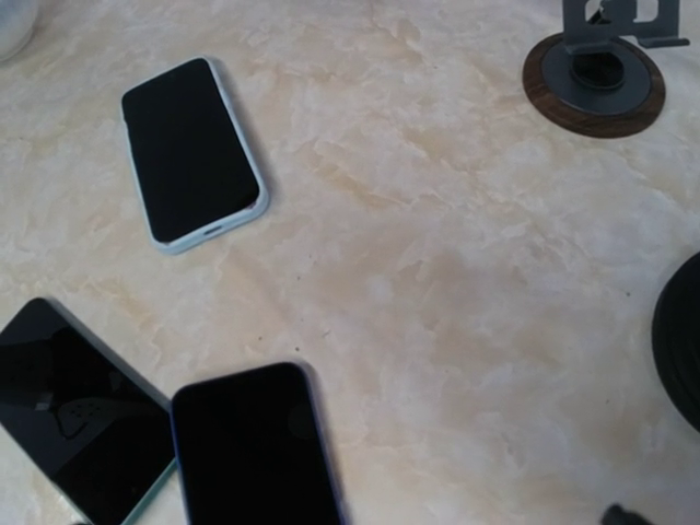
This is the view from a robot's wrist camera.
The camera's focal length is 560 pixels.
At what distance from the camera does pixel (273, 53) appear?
39.3cm
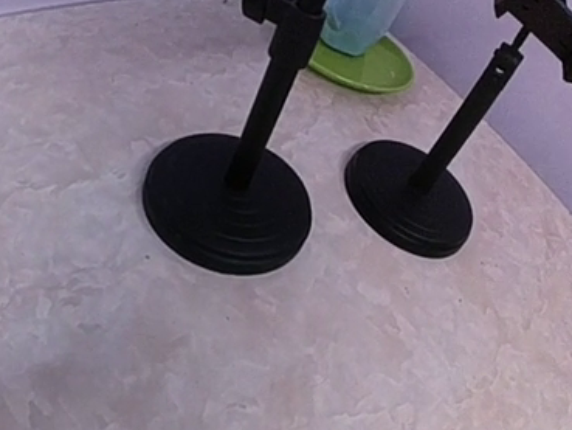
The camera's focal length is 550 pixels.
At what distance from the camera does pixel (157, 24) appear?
48.6cm
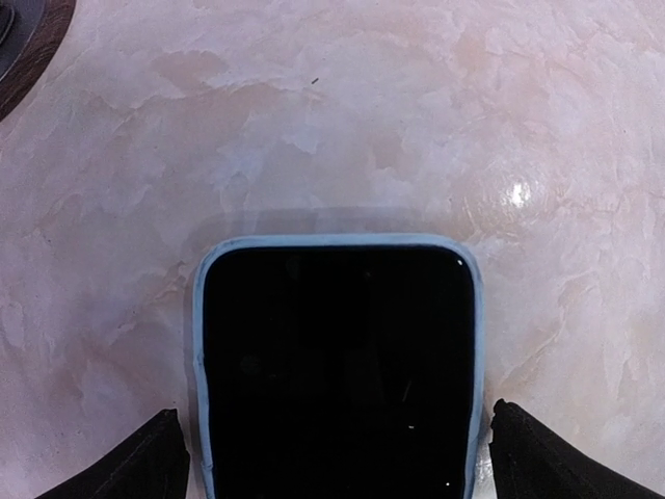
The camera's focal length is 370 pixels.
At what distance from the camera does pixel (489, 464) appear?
9.7cm
